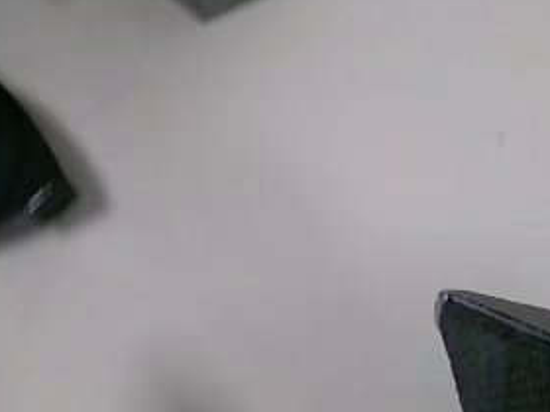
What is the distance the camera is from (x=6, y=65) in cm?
24.4

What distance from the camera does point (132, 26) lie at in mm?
262

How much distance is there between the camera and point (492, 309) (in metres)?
0.095

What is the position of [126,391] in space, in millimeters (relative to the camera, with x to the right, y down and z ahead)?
(-33, 41, 166)

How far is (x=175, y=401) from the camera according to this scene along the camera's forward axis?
16.5 cm

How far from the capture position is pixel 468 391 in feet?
0.326

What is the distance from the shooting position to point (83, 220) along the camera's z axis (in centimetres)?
20.2

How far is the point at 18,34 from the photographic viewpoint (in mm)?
256

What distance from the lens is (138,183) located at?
0.698ft

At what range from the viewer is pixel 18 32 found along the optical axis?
0.256m
